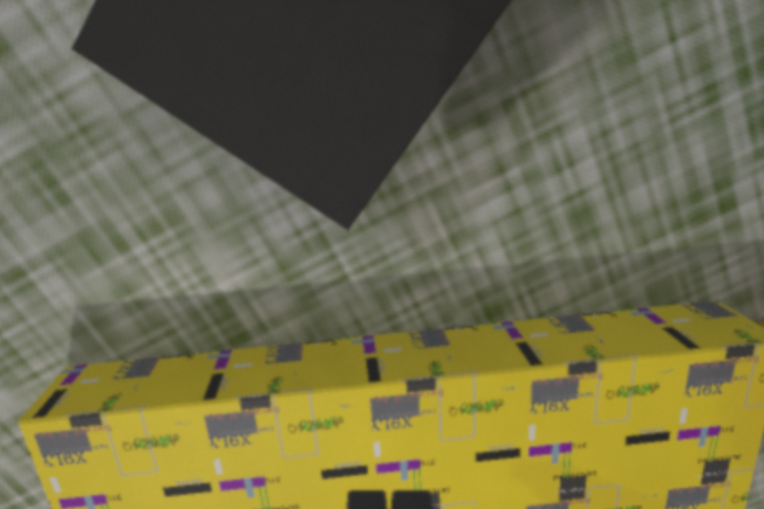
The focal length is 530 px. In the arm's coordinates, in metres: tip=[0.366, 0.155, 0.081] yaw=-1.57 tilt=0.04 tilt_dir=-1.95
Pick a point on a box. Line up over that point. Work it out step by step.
Box: at (491, 419)
Spot straight below the gripper: (362, 318)
Gap right in the image ≈ 0.040 m
Gap up in the image ≈ -0.020 m
Image right, in the arm's axes = (cos(yaw), sin(yaw)) = (cos(-1.57), sin(-1.57)) = (0.001, -1.000)
Image up, in the arm's axes = (-sin(yaw), cos(yaw)) = (1.000, 0.001)
Move = gap right × image right + gap up × image up = 0.040 × (0.001, -1.000) + (-0.020) × (1.000, 0.001) = (-0.020, -0.040) m
Goal = tip + move = (0.366, 0.155) + (-0.020, -0.040) = (0.346, 0.115) m
Length of the move = √((-0.020)² + (-0.040)²) = 0.045 m
Lined up to begin with (within 0.02 m)? 0.045 ≥ 0.02, so no
